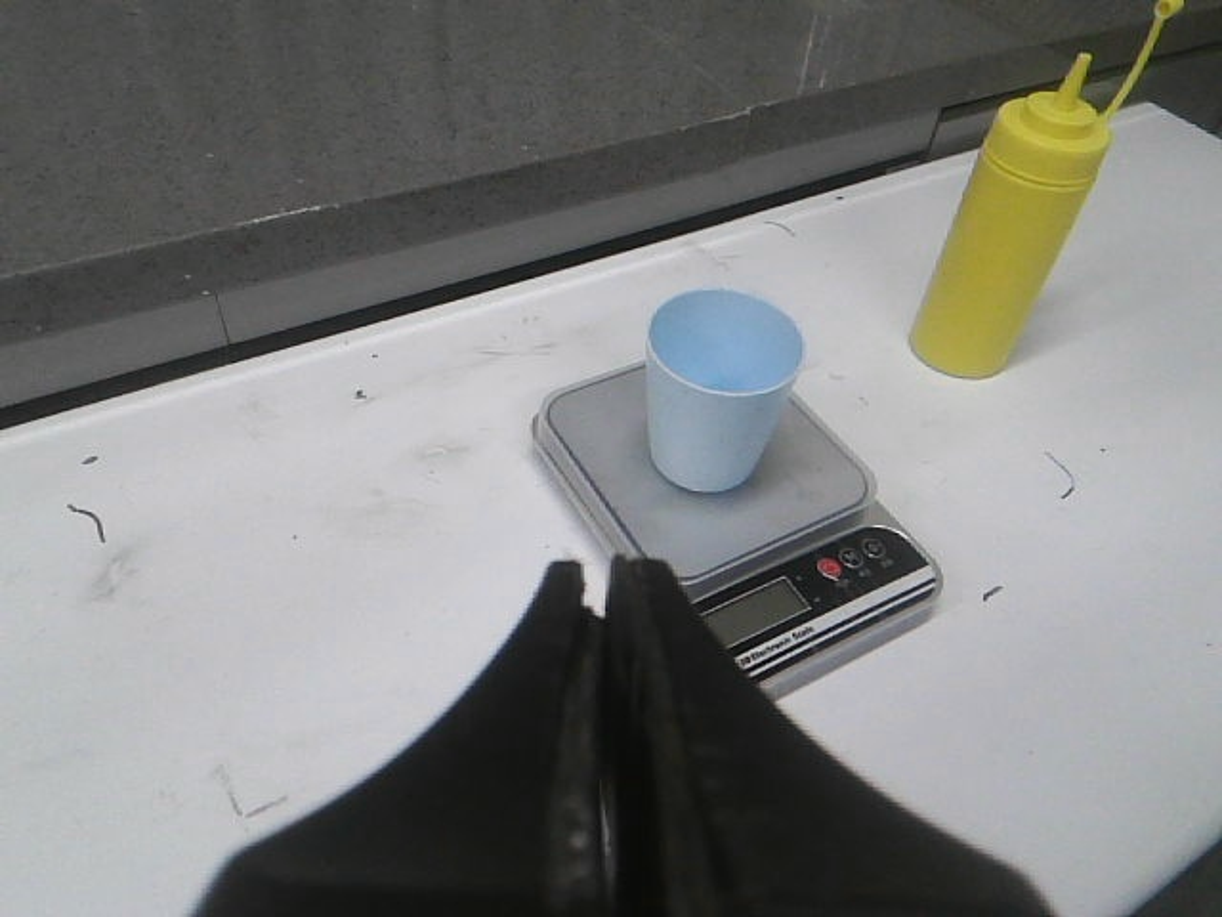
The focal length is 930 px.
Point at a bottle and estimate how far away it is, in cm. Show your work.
Pixel: (1045, 144)
Endpoints: (983, 147), (1085, 198)
Span in the image = √((1085 − 983)² + (198 − 147)²) = 114 px
True span ≈ 6.1 cm
Distance = focal length × true span / span in the image = 930 × 6.1 / 114 = 49.8 cm
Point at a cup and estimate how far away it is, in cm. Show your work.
Pixel: (722, 354)
Endpoints: (725, 289), (725, 490)
Span in the image = 490 − 289 = 201 px
True span ≈ 9.9 cm
Distance = focal length × true span / span in the image = 930 × 9.9 / 201 = 45.8 cm
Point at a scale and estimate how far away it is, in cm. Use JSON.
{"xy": [791, 562], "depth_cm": 46.7}
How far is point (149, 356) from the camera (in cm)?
55.7
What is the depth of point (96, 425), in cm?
53.4
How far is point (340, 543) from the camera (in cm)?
48.6
